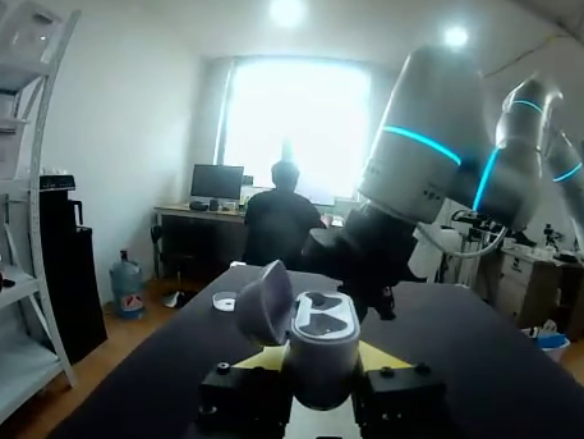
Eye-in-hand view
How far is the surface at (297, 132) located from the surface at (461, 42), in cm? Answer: 199.1
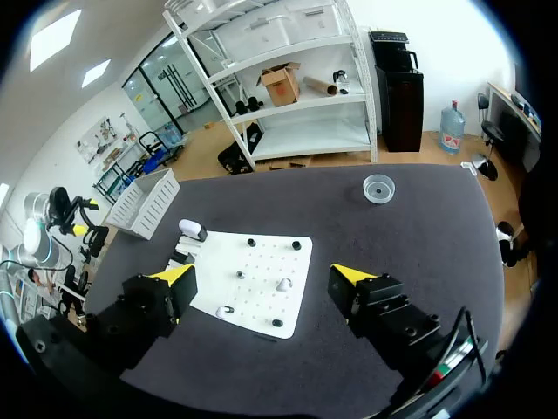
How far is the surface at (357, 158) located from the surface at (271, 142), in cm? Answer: 83.8
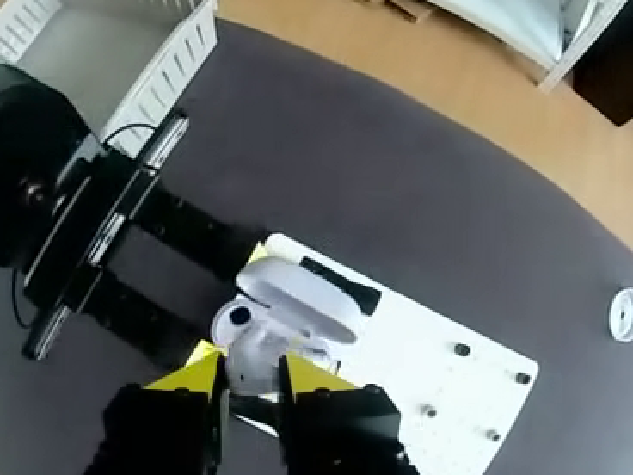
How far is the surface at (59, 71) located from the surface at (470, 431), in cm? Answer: 62.5
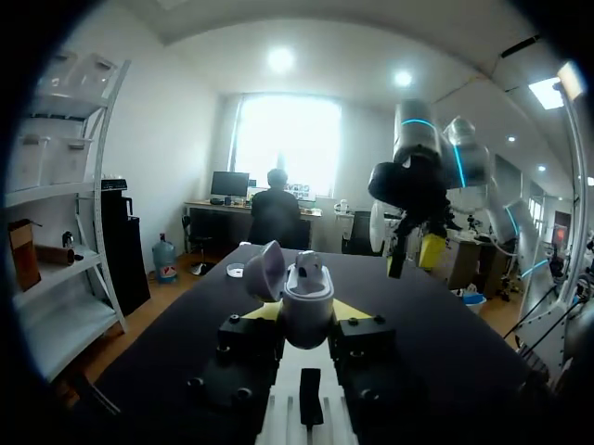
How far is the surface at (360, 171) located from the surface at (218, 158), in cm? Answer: 221.8
